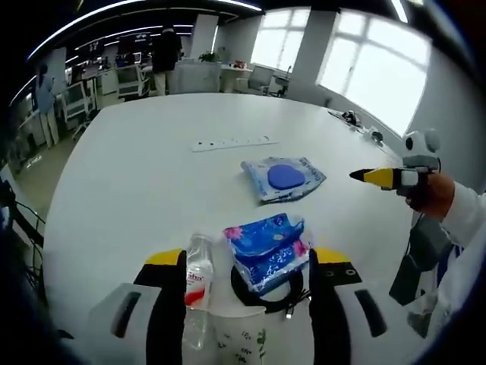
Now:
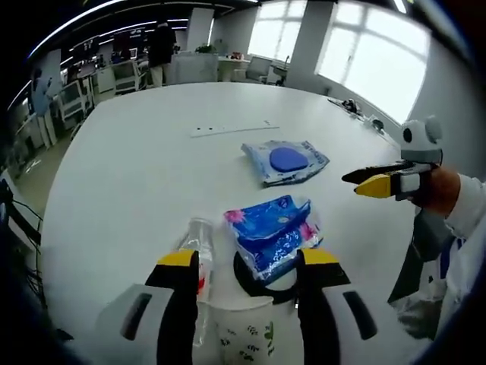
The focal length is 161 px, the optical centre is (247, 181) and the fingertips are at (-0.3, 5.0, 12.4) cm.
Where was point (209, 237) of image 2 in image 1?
[209, 252]
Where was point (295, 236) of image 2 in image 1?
[288, 253]
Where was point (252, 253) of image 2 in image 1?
[248, 267]
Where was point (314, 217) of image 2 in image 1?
[307, 235]
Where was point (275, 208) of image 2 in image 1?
[271, 226]
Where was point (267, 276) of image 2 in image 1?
[261, 288]
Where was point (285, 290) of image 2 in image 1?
[278, 301]
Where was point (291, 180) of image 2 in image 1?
[287, 198]
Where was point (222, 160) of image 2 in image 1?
[222, 177]
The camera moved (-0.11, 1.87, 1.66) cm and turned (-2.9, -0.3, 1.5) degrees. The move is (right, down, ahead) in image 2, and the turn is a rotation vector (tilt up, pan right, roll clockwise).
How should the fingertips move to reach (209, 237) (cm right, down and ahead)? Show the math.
In image 1: (209, 252)
Lens distortion: small
With the camera's turn undone = (209, 252) rotated by (2.9, 0.3, -1.5) degrees = (212, 243)
Parallax in y = 243 - 237 = 6 px, too small to triangulate
Depth by eye ≈ 18.1 cm
Right of the camera ≈ -4.5 cm
Down from the camera ≈ 6.8 cm
Offset = (right, down, depth) - fingertips = (-4.5, 6.8, 18.1) - (-0.3, 5.0, 12.4) = (-4.2, 1.8, 5.7) cm
Is that point where the fingertips would close? no
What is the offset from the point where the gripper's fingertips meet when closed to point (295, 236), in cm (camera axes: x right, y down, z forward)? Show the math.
In image 1: (288, 253)
Lens distortion: small
With the camera's turn undone = (288, 253) rotated by (2.9, 0.3, -1.5) degrees = (290, 242)
Parallax in y = 242 - 236 = 6 px, too small to triangulate
Depth by eye ≈ 21.8 cm
Right of the camera ≈ 6.9 cm
Down from the camera ≈ 8.1 cm
Offset = (right, down, depth) - fingertips = (6.9, 8.1, 21.8) - (-0.3, 5.0, 12.4) = (7.2, 3.1, 9.4) cm
Is that point where the fingertips would close? no
